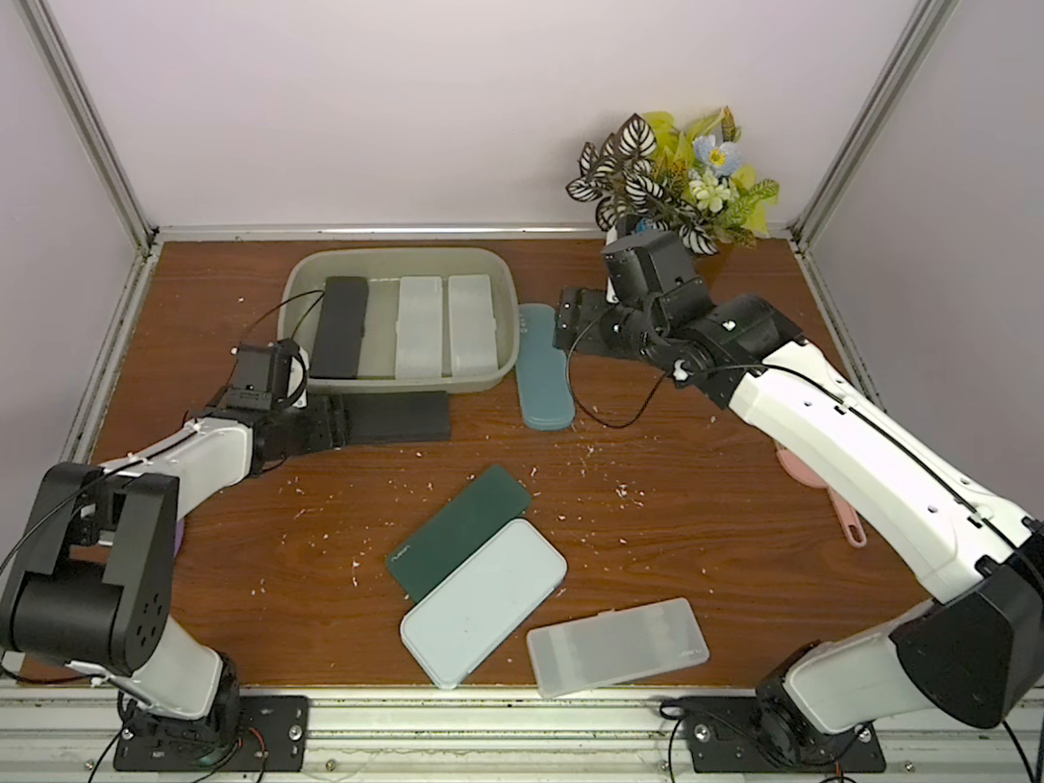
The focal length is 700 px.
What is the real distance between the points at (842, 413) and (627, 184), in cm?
49.5
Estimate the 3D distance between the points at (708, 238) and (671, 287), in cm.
34.9
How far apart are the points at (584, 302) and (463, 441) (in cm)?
36.2
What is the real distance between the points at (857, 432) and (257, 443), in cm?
52.1
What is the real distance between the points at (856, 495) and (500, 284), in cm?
68.0
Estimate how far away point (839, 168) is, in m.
1.123
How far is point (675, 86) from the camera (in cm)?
109.2
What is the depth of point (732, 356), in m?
0.516
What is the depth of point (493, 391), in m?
1.022
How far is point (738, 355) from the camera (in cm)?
51.9
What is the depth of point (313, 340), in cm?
106.2
